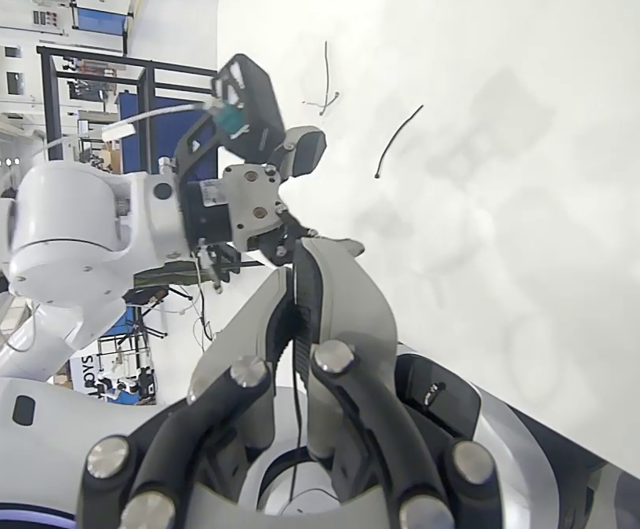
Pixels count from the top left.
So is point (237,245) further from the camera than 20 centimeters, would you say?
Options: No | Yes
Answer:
Yes
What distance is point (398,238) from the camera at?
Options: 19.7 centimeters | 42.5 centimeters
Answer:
42.5 centimeters
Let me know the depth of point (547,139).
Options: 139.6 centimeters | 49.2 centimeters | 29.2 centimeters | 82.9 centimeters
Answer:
29.2 centimeters
